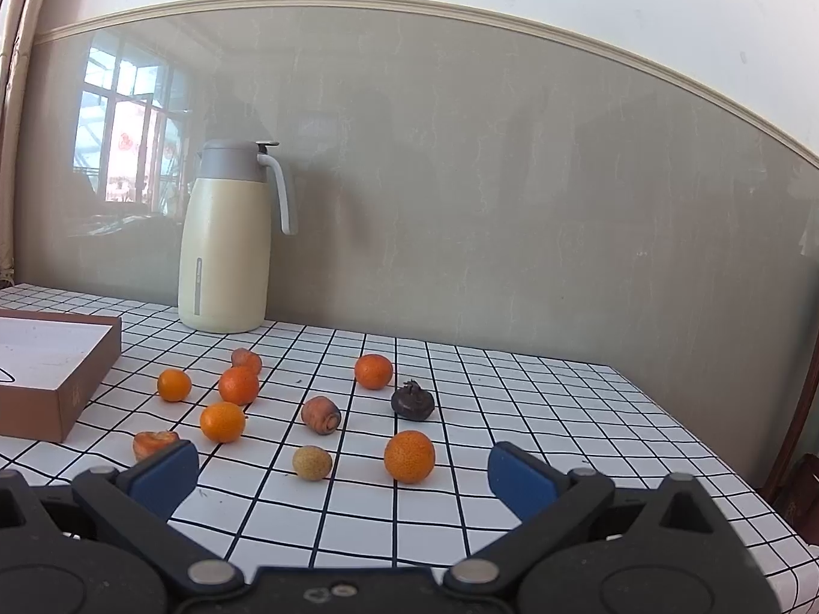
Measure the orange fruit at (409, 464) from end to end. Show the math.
Actual size ≈ 4.1 cm
Edges: (409, 430), (409, 483)
Size in the image = 483 - 430 = 53 px
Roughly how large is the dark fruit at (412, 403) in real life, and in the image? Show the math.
Actual size ≈ 4.3 cm
Edges: (395, 389), (428, 416)
Size in the image = √((428 - 395)² + (416 - 389)²) = 43 px
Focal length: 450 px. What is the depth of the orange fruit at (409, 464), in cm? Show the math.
Depth = focal length × actual size / size in the image = 450 × 4.1 / 53 = 34.8 cm
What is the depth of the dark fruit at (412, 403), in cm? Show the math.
Depth = focal length × actual size / size in the image = 450 × 4.3 / 43 = 45.0 cm
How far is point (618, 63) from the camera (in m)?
0.579
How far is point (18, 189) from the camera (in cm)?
76.0
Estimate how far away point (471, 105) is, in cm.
64.0
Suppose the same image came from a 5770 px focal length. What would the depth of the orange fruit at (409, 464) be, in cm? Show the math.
Depth = focal length × actual size / size in the image = 5770 × 4.1 / 53 = 446.4 cm
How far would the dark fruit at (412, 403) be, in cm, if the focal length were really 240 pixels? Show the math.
Depth = focal length × actual size / size in the image = 240 × 4.3 / 43 = 24.0 cm
